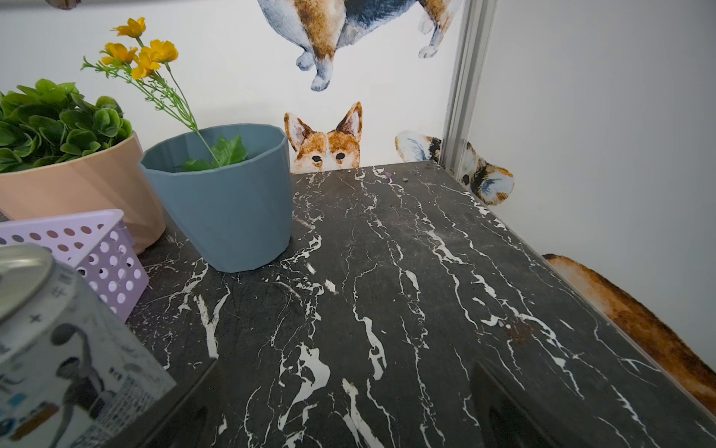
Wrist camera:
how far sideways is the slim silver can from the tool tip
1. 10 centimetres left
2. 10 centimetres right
1
